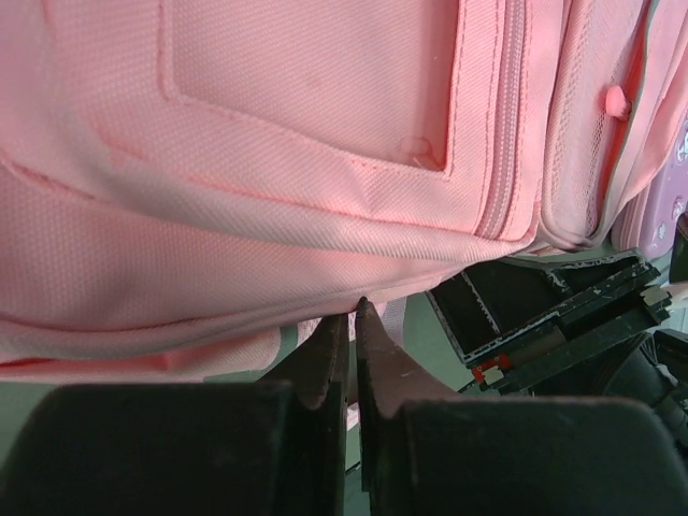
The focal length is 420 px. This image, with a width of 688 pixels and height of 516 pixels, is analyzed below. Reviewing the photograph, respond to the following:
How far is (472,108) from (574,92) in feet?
0.221

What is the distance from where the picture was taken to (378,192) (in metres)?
0.138

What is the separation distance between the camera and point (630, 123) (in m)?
0.215

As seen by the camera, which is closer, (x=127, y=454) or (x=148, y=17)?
(x=127, y=454)

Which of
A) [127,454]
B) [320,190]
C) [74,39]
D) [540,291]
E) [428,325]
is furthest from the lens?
[428,325]

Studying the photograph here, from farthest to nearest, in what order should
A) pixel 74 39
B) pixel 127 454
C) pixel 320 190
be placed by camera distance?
pixel 320 190 → pixel 74 39 → pixel 127 454

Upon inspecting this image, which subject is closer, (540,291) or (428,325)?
(540,291)

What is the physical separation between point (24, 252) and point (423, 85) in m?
0.128

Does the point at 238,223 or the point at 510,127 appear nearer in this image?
the point at 238,223

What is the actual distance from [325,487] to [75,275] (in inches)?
3.10

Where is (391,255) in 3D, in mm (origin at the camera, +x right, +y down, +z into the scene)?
(14, -1, 142)

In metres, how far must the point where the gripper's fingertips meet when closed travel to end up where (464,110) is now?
0.085

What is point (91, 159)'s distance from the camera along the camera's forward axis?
0.320 feet

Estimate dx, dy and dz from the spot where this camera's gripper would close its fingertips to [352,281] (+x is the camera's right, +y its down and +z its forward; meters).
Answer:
(0.000, -0.012, -0.011)

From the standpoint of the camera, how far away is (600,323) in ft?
0.666

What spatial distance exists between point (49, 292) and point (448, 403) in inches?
4.07

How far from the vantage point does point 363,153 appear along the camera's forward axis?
0.139 meters

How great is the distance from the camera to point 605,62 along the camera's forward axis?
0.647 feet

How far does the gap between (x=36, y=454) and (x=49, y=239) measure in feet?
0.272

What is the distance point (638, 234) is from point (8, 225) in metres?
0.506

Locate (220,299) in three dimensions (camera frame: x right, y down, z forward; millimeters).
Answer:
(-37, 12, 122)

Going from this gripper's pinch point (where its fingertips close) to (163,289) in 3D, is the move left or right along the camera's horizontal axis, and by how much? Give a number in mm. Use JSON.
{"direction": "left", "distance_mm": 52}

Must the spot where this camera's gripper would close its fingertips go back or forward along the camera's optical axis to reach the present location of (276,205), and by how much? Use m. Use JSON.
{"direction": "back", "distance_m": 0.032}

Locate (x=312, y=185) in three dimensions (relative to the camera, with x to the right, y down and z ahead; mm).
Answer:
(-11, -21, 123)

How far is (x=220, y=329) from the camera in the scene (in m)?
0.128

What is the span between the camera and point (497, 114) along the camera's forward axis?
0.162 meters

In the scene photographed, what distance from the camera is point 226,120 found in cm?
11.1
